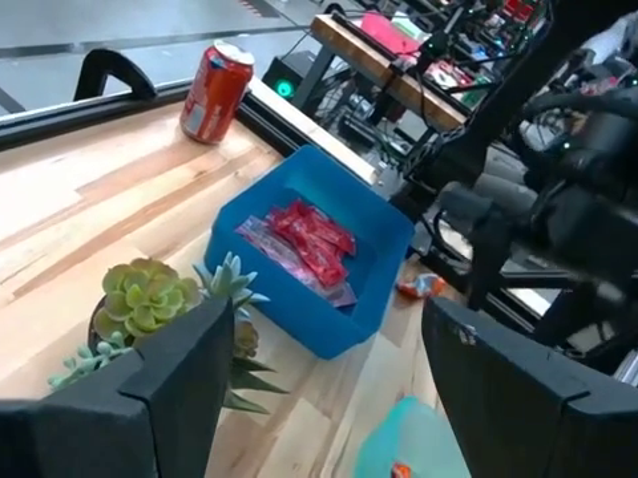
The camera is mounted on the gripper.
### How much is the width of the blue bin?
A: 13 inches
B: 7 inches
B: 7 inches

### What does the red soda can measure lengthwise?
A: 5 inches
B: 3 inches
A: 5 inches

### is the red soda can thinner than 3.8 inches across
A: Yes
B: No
A: Yes

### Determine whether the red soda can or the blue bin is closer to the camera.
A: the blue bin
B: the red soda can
B: the red soda can

